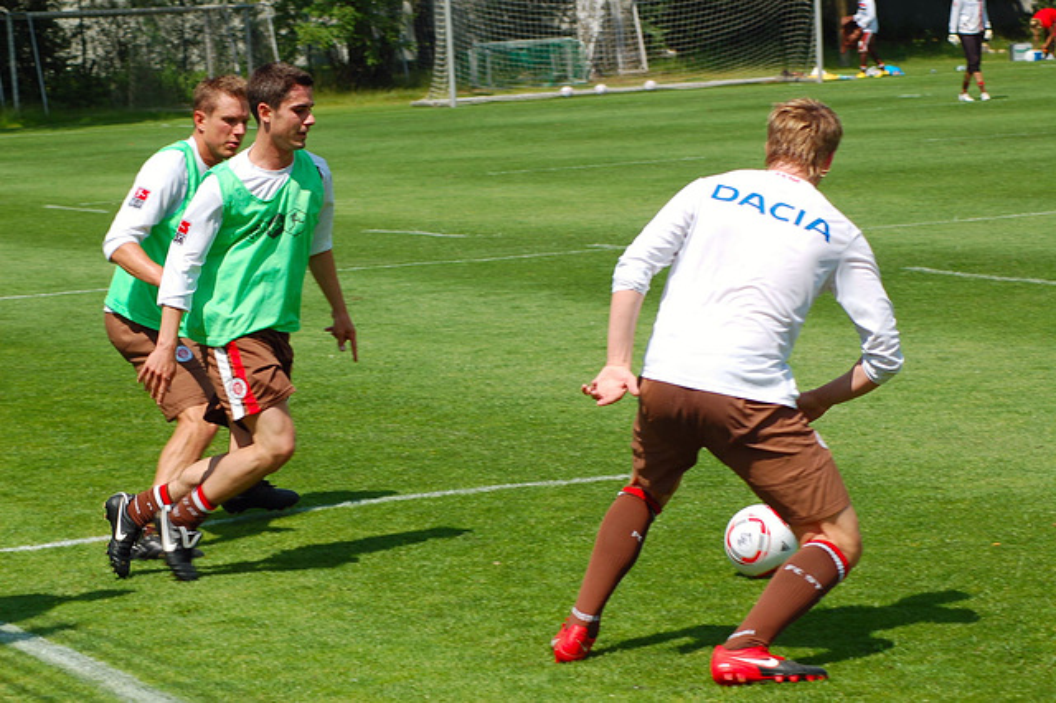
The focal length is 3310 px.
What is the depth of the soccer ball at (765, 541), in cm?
1121.1
